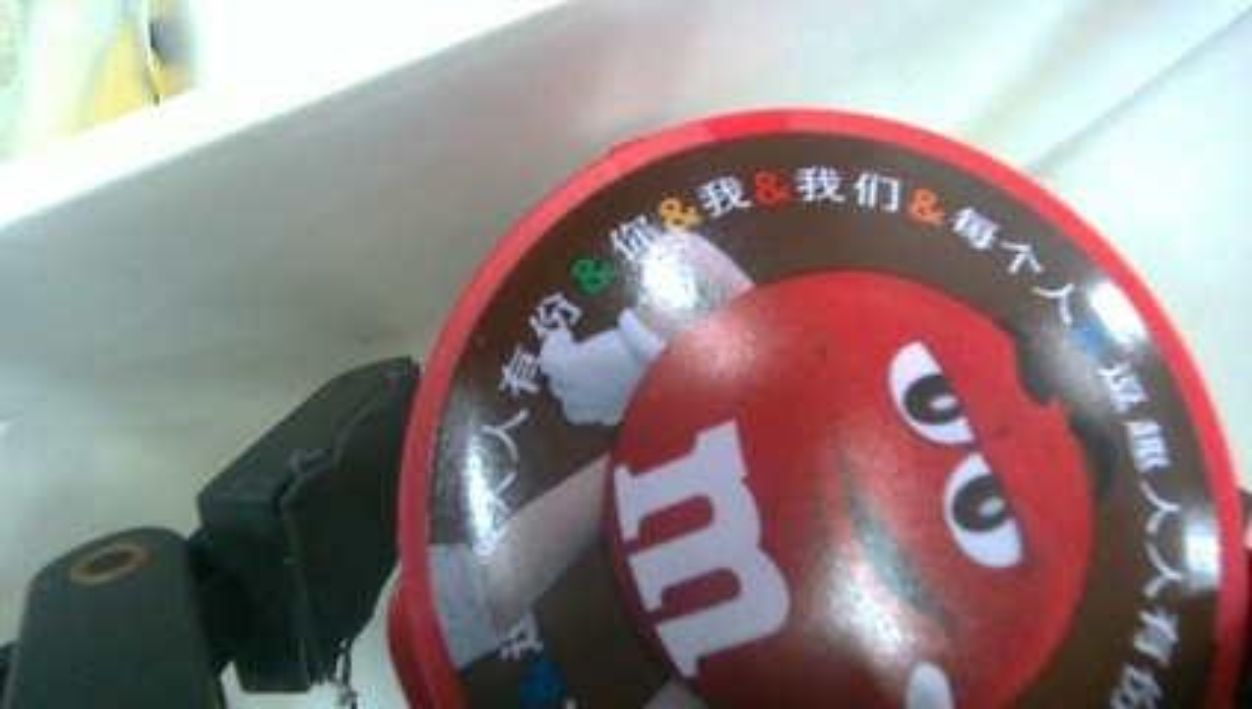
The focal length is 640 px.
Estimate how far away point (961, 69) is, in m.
0.10
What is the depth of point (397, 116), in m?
0.05
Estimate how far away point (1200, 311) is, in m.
0.11
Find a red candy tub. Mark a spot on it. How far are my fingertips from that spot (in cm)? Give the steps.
Where the fingertips would meet: pixel (675, 391), depth: about 11.2 cm
Red candy tub: pixel (828, 429), depth: about 4.4 cm
Forward = object depth - fingertip depth = 4.4 - 11.2 = -6.8 cm
Right of the fingertips: about 0.5 cm
Down from the fingertips: about -0.1 cm
Straight-line distance = sqrt(forward^2 + right^2 + down^2) = sqrt((-6.8)^2 + 0.5^2 + (-0.1)^2) = 6.8 cm
